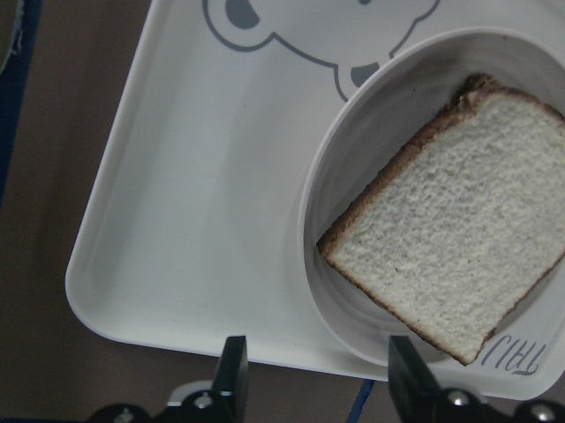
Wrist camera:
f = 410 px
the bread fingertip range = 98 mm
